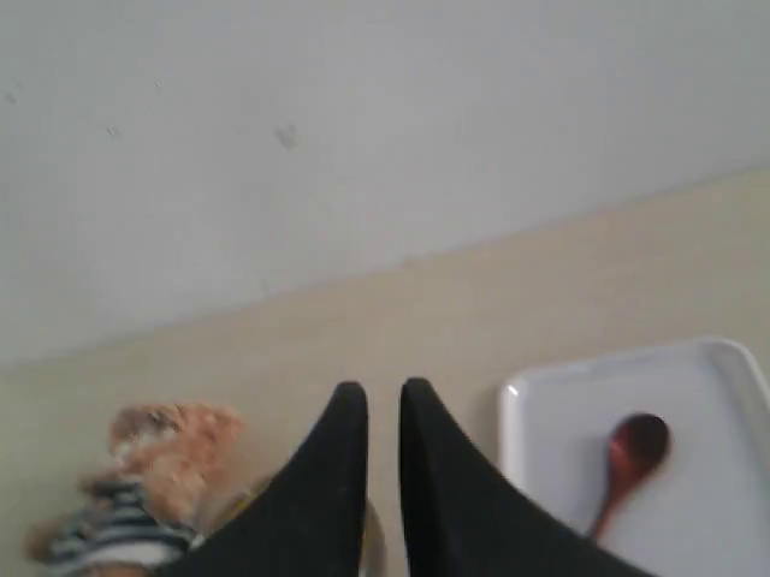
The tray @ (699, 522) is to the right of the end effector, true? Yep
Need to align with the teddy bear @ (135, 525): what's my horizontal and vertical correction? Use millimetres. left 185, down 275
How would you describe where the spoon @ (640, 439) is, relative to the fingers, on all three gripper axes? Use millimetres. right 194, down 204, forward 264
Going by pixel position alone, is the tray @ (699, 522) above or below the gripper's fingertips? Below
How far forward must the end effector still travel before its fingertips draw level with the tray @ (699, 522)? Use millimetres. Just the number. 202
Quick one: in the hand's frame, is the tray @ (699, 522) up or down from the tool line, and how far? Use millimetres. down 222
